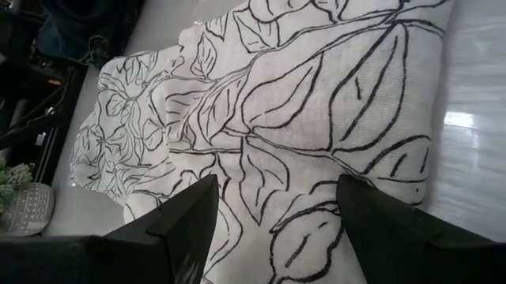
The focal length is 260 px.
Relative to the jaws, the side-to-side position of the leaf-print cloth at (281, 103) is 0.3 centimetres right.
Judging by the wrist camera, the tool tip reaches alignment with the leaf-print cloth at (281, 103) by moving up.
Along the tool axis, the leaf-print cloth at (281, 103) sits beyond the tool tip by 3.9 centimetres.
